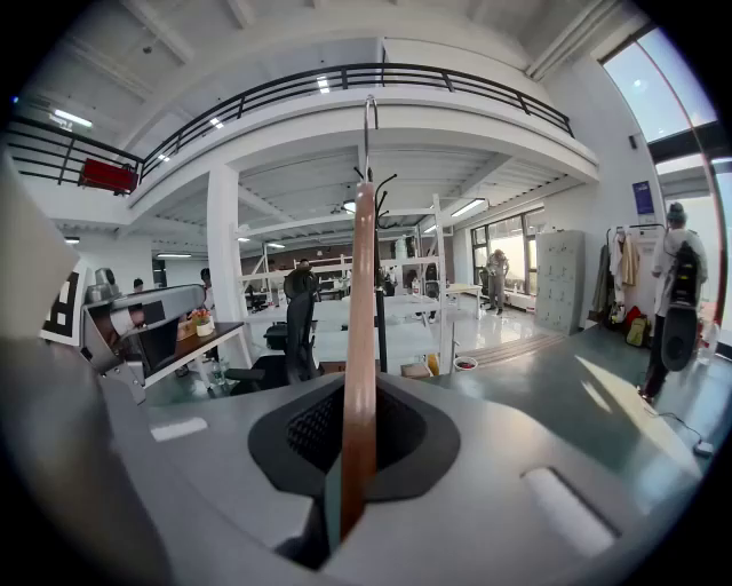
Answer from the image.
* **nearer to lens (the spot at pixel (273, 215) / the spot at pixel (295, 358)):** The spot at pixel (295, 358)
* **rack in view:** Yes
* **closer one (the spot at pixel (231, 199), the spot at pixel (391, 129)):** The spot at pixel (391, 129)
